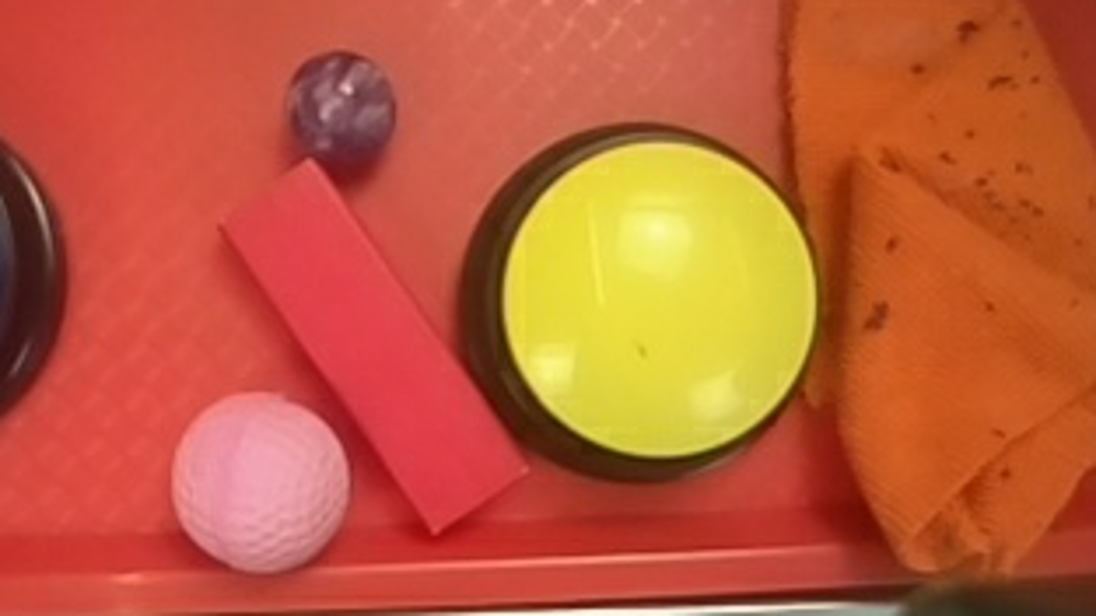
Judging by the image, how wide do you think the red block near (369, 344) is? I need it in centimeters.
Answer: 2.7
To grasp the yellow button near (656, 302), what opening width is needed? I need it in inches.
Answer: 3.2
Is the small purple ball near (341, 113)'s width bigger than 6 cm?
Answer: No
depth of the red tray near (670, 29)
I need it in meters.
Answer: 0.292
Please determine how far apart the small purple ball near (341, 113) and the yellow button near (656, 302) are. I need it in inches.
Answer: 3.3
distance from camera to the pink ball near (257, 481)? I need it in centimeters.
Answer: 26.1
